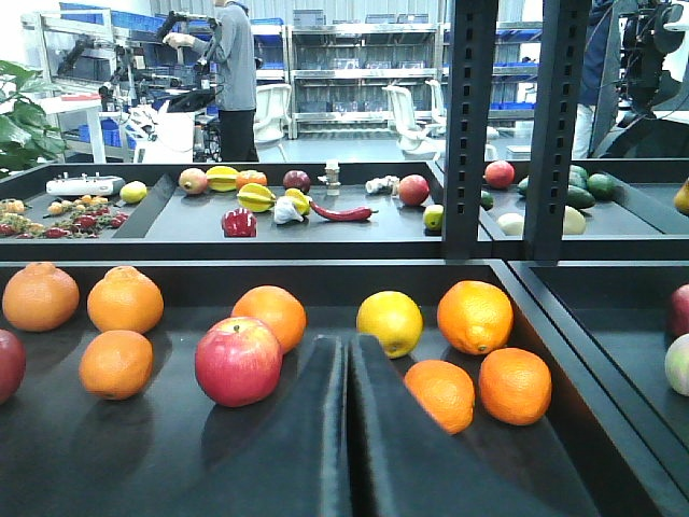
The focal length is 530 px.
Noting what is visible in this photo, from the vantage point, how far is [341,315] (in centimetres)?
79.7

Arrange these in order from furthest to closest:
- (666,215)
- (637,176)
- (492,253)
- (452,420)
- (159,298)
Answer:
(637,176) → (666,215) → (492,253) → (159,298) → (452,420)

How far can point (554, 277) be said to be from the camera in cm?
79.5

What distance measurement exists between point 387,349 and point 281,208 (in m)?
0.618

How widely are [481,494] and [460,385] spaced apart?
48.1 centimetres

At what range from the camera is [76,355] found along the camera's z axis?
69.5 cm

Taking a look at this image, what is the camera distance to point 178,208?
1.365m

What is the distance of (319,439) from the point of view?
77 mm

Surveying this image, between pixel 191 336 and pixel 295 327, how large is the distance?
0.565 feet

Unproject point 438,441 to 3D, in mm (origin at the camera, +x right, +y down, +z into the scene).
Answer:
(13, 29, 78)

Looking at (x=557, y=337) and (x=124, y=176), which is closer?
(x=557, y=337)

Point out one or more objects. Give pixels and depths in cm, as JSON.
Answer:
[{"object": "black tray", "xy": [162, 451], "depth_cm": 52.3}, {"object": "bright red apple", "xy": [237, 361], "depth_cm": 55.7}, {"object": "lemon", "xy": [390, 323], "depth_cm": 64.8}]

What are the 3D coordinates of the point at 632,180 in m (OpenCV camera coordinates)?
(0.783, -0.164, 1.530)

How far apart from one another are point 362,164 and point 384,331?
0.937m

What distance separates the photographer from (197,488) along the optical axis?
65 mm

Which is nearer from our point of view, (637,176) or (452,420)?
(452,420)

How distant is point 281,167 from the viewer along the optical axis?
1.524 m

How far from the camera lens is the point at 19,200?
1325mm
